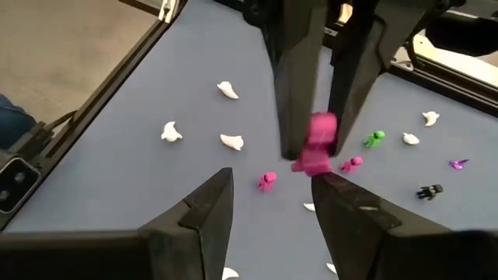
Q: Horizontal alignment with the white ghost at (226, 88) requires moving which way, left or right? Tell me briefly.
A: Relative to the end effector, the white ghost at (226, 88) falls on the left.
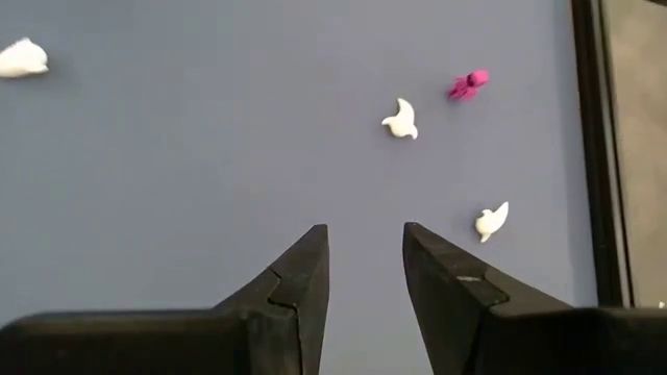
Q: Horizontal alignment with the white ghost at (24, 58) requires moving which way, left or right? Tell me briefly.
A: Relative to the end effector, the white ghost at (24, 58) falls on the left.
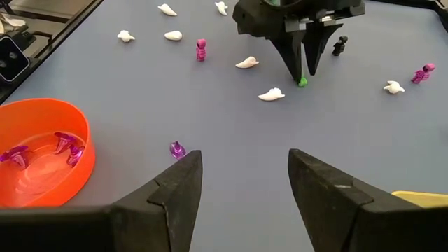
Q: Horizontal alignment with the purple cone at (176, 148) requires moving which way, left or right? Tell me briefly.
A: Relative to the end effector, the purple cone at (176, 148) falls on the left.
